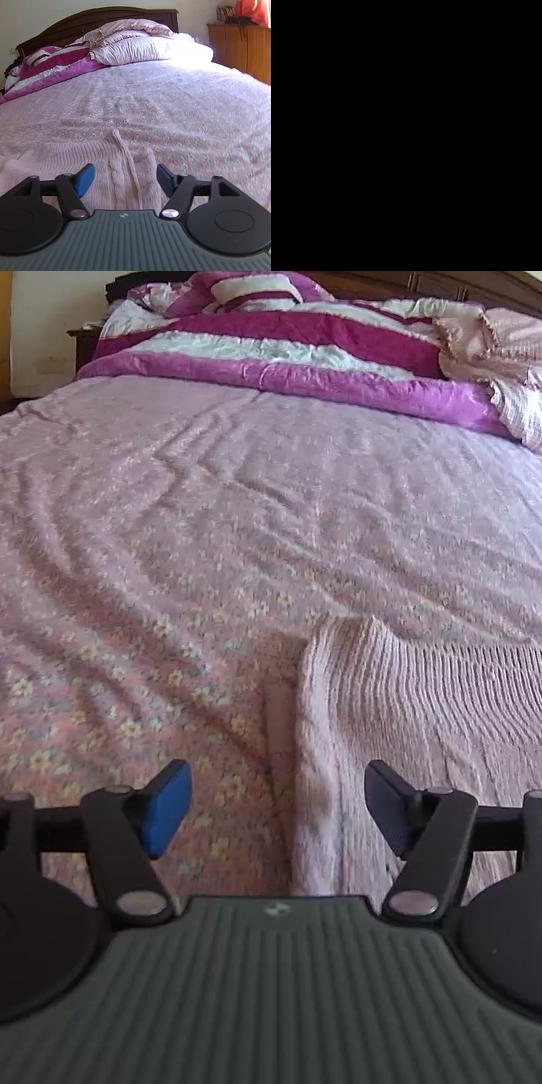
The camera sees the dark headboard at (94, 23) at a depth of 147.5 cm.
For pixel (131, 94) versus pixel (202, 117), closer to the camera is pixel (202, 117).
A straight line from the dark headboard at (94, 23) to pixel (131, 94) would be 163.7 cm long.
